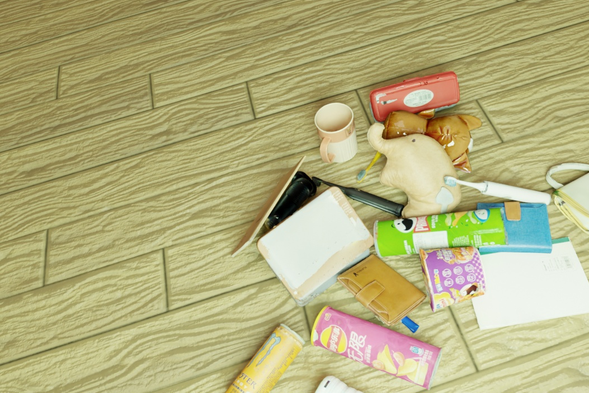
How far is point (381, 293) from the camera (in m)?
0.90
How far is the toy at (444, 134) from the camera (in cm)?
106.8
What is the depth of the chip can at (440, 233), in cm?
93.9
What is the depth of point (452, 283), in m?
0.84
